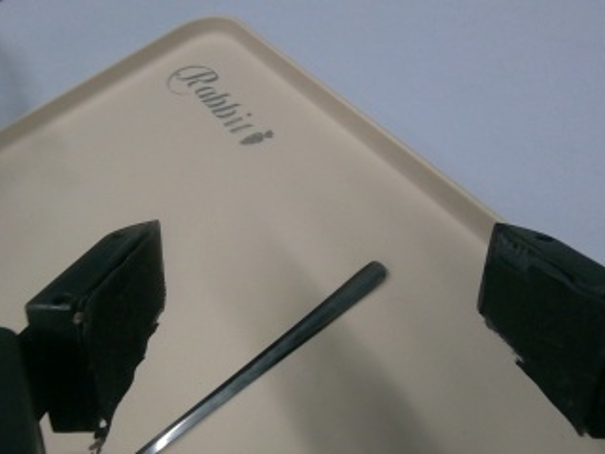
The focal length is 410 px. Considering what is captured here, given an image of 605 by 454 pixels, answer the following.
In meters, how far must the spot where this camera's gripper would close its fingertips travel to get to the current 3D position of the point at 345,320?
0.075

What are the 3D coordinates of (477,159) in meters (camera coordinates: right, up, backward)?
(0.089, 0.034, -0.213)

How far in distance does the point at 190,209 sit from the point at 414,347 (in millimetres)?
133

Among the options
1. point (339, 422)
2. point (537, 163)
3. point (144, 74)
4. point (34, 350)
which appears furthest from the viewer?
point (144, 74)

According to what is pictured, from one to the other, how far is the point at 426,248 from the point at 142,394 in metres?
0.140

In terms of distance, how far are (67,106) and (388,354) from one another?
26.5cm

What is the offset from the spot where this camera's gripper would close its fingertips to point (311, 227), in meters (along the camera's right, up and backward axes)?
(0.001, 0.006, -0.091)

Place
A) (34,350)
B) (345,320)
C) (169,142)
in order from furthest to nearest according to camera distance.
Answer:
(169,142) → (345,320) → (34,350)

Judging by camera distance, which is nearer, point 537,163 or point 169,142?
point 537,163

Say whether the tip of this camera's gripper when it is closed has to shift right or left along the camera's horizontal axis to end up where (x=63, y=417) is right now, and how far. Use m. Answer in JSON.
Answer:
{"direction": "left", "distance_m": 0.043}

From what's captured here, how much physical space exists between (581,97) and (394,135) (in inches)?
3.93

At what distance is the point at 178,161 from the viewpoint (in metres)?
0.240

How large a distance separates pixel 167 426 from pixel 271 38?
9.96 inches

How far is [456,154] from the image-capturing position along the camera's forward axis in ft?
0.712

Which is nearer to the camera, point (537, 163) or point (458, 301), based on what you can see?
point (458, 301)

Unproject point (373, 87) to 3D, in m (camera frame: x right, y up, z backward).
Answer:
(0.043, 0.084, -0.251)

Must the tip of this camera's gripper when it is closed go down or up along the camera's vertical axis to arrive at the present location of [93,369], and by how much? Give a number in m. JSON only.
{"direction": "down", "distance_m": 0.017}

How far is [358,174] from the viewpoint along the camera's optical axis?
0.216 metres

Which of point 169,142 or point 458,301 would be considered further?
point 169,142

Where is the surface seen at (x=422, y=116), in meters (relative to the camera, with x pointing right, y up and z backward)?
(0.067, 0.062, -0.234)

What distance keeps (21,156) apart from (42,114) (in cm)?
3.2

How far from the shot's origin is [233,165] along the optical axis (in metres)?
0.233

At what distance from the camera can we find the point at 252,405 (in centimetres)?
16.5

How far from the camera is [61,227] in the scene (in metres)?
0.227

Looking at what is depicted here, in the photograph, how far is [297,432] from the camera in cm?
15.8

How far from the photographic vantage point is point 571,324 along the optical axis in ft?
0.236

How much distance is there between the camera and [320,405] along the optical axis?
16.1cm
